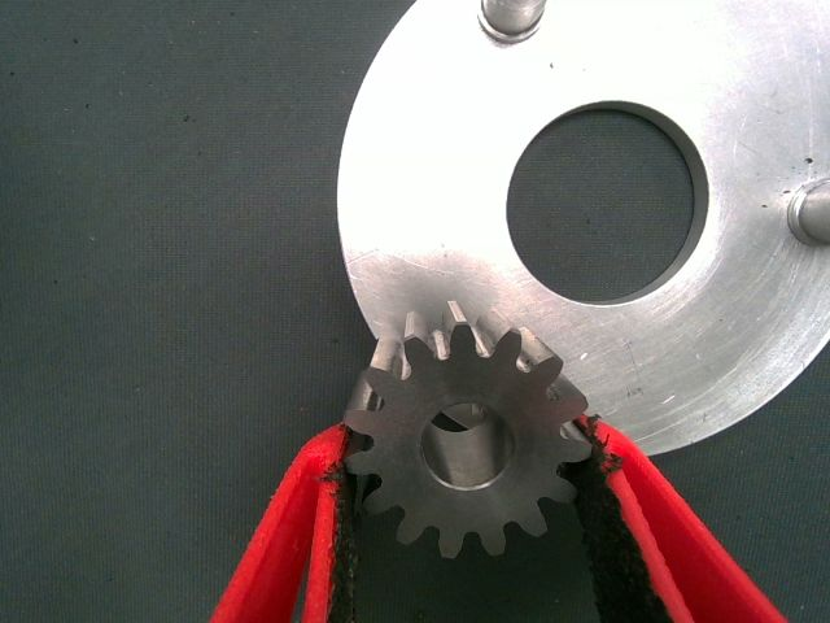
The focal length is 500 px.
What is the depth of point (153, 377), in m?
0.14
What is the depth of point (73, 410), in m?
0.15
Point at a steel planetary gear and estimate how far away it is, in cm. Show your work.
Pixel: (450, 451)
Opposite edges: (358, 387), (562, 478)
Size in pixels = sqrt((562 - 358)^2 + (478 - 387)^2) = 223 px
True size: about 3.8 cm
Distance from the camera = focal length * true size / size in pixels = 500 * 3.8 / 223 = 8.5 cm
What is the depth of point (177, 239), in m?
0.14
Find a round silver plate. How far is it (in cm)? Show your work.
Pixel: (678, 360)
Opposite edges: (340, 226), (786, 226)
Size in pixels = 786 - 340 = 446 px
True size: about 11.3 cm
Distance from the camera = focal length * true size / size in pixels = 500 * 11.3 / 446 = 12.7 cm
